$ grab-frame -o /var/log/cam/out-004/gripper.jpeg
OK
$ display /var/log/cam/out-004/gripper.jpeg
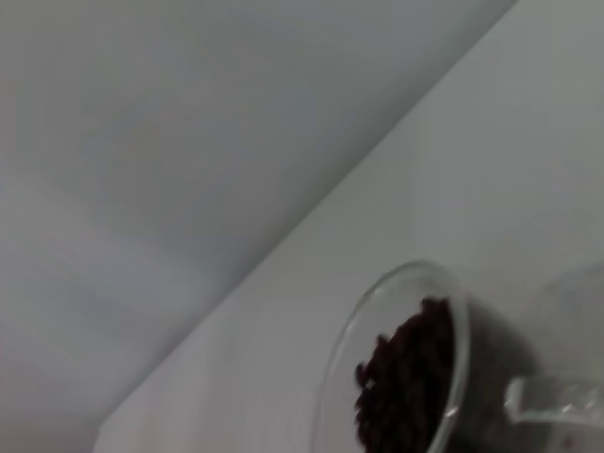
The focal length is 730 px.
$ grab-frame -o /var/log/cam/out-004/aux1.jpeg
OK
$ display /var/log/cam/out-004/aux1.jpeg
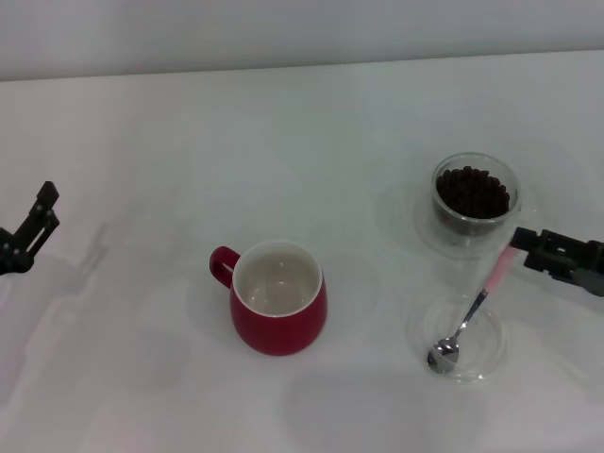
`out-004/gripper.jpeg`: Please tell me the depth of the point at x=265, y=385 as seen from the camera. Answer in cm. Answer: That's 57.4 centimetres.
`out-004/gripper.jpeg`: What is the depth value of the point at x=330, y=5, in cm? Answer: Roughly 49.4 centimetres.
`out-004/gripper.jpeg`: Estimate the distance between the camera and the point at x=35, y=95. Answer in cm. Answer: The camera is 56.3 centimetres from the point at x=35, y=95.
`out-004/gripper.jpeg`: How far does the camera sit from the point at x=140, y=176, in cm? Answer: The camera is 62.4 centimetres from the point at x=140, y=176.
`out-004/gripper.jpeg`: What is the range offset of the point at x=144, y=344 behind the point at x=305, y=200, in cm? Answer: 18.2 centimetres farther.
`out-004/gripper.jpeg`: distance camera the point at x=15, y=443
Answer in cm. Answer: Roughly 99.6 centimetres from the viewpoint.
